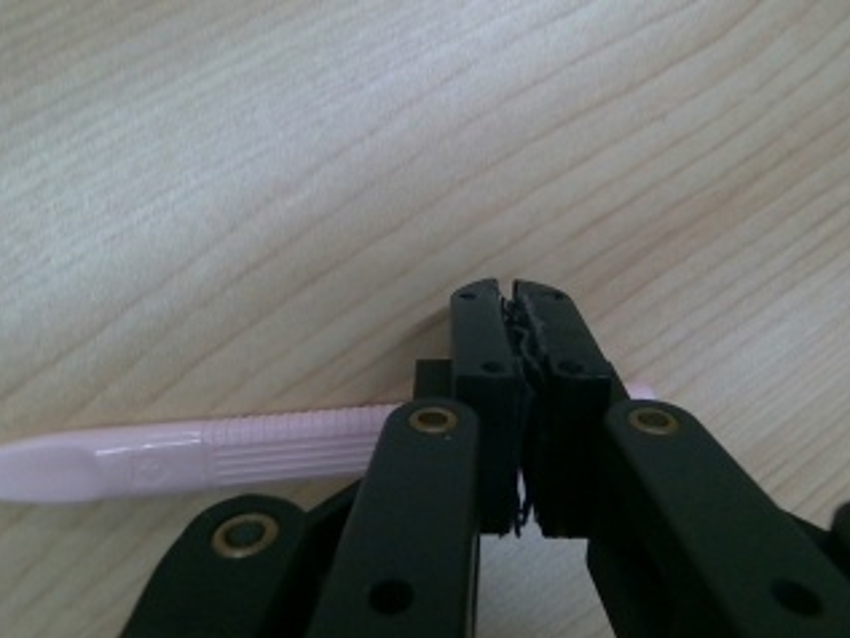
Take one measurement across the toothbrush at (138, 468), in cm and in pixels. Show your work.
Physical span ~ 1.2 cm
Opposite edges: (135, 428), (141, 494)
Span in pixels = sqrt((141 - 135)**2 + (494 - 428)**2) = 66 px
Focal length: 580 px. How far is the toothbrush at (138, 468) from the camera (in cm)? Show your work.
Distance = focal length * physical span / span in pixels = 580 * 1.2 / 66 = 10.5 cm
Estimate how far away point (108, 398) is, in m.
0.103
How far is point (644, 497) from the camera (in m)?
0.062
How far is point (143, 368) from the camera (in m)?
0.103
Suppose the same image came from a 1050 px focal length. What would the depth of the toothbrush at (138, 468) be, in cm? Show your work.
Distance = focal length * physical span / span in pixels = 1050 * 1.2 / 66 = 19.1 cm
